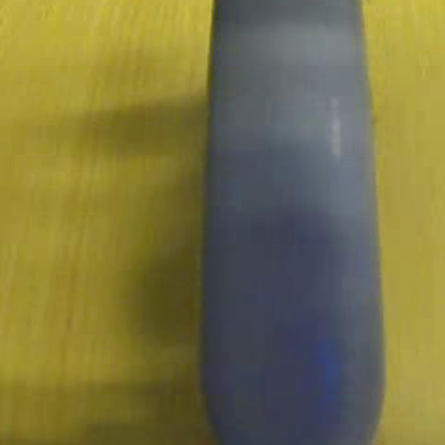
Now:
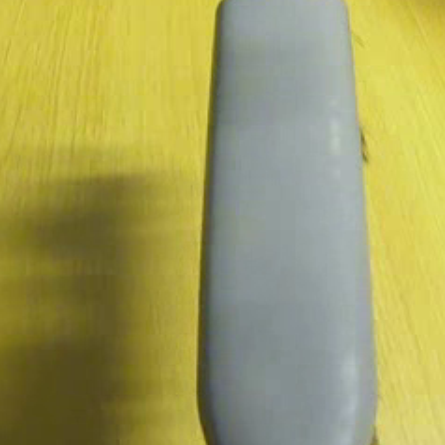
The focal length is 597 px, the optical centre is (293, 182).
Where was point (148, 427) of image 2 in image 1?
hidden
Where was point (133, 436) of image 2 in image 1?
hidden
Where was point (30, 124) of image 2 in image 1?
hidden
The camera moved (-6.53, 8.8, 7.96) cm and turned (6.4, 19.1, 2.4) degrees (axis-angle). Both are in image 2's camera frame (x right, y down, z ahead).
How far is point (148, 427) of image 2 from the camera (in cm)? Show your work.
Same point in image 1: hidden, so can't triangulate
Estimated depth ≈ 22.4 cm
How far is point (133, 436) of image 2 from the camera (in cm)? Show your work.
Same point in image 1: hidden, so can't triangulate
Estimated depth ≈ 22.0 cm
